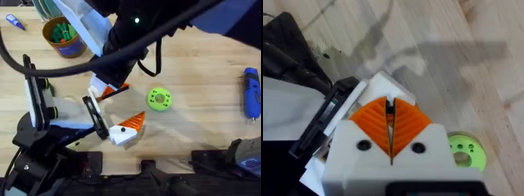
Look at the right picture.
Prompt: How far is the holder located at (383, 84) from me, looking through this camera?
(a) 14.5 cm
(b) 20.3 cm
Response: b

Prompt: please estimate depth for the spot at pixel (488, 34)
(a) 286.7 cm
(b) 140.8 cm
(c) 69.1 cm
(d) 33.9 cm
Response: d

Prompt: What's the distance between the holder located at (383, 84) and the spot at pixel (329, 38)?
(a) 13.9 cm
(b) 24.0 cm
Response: b

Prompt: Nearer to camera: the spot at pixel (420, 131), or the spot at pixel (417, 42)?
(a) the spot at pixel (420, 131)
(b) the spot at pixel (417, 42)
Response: a

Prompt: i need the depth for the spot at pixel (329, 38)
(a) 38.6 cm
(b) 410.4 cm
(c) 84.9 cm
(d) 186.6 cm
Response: a

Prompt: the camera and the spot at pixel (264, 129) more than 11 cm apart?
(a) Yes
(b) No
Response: a

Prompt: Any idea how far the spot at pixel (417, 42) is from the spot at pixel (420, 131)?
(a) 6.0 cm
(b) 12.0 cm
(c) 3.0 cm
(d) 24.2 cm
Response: d

